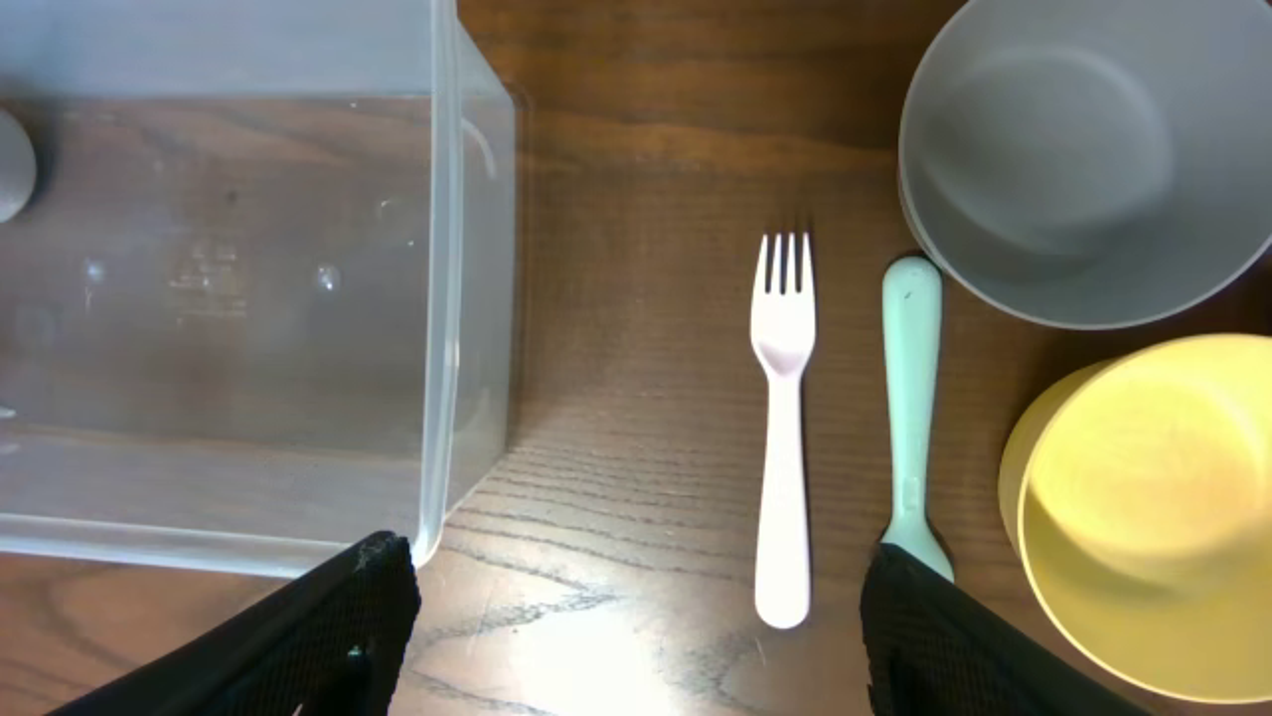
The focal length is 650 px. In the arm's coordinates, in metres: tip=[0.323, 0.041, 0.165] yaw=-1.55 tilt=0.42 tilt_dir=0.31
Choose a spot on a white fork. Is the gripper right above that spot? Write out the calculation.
White fork: pixel (784, 307)
Spot straight below the gripper: (685, 426)
Offset right in the image ≈ 0.040 m
Offset up in the image ≈ 0.050 m
Image right, in the arm's axes = (cos(yaw), sin(yaw)) = (cos(-1.55), sin(-1.55)) = (0.021, -1.000)
Image up, in the arm's axes = (-sin(yaw), cos(yaw)) = (1.000, 0.021)
Move = offset right * image right + offset up * image up = 0.040 * (0.021, -1.000) + 0.050 * (1.000, 0.021) = (0.051, -0.039) m
Goal = tip + move = (0.323, 0.041) + (0.051, -0.039) = (0.374, 0.002) m
Length of the move = sqrt(0.051^2 + (-0.039)^2) = 0.064 m
Lined up (within 0.02 m)? 0.064 >= 0.02, so no
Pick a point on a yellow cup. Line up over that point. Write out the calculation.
Yellow cup: pixel (1133, 476)
Spot straight below the gripper: (685, 426)
Offset right in the image ≈ 0.175 m
Offset up in the image ≈ -0.016 m
Image right, in the arm's axes = (cos(yaw), sin(yaw)) = (cos(-1.55), sin(-1.55)) = (0.021, -1.000)
Image up, in the arm's axes = (-sin(yaw), cos(yaw)) = (1.000, 0.021)
Move = offset right * image right + offset up * image up = 0.175 * (0.021, -1.000) + (-0.016) * (1.000, 0.021) = (-0.012, -0.175) m
Goal = tip + move = (0.323, 0.041) + (-0.012, -0.175) = (0.311, -0.134) m
Length of the move = sqrt((-0.012)^2 + (-0.175)^2) = 0.175 m
Already lined up (within 0.02 m)? 0.175 >= 0.02, so no
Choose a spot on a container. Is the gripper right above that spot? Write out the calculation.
Container: pixel (259, 245)
Spot straight below the gripper: (685, 426)
Offset right in the image ≈ -0.193 m
Offset up in the image ≈ 0.079 m
Image right, in the arm's axes = (cos(yaw), sin(yaw)) = (cos(-1.55), sin(-1.55)) = (0.021, -1.000)
Image up, in the arm's axes = (-sin(yaw), cos(yaw)) = (1.000, 0.021)
Move = offset right * image right + offset up * image up = -0.193 * (0.021, -1.000) + 0.079 * (1.000, 0.021) = (0.075, 0.195) m
Goal = tip + move = (0.323, 0.041) + (0.075, 0.195) = (0.398, 0.236) m
Length of the move = sqrt(0.075^2 + 0.195^2) = 0.209 m
Lined up (within 0.02 m)? 0.209 >= 0.02, so no
